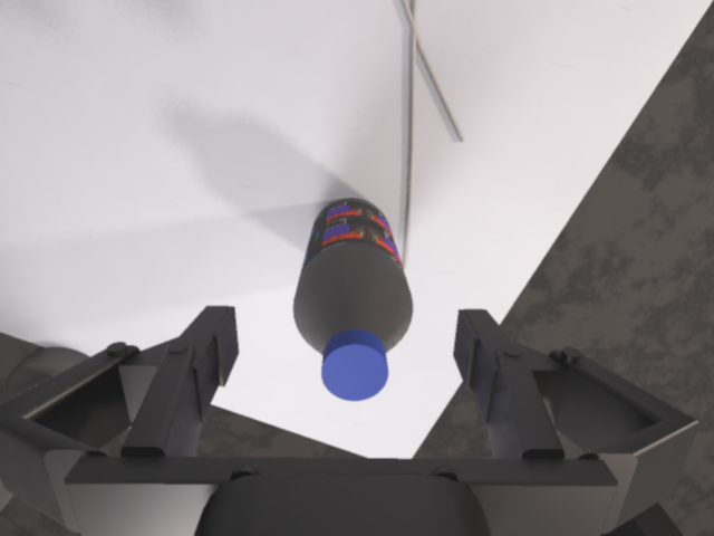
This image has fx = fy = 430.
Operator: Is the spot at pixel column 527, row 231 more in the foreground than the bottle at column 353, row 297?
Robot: No
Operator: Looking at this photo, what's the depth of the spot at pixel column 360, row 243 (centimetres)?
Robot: 25.3 cm
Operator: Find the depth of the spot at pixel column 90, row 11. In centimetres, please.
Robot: 31.0 cm
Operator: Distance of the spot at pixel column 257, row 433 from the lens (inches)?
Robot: 52.7 in
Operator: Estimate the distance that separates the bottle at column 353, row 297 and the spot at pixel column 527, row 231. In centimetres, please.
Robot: 22.4 cm
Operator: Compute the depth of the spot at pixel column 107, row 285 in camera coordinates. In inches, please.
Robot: 15.3 in
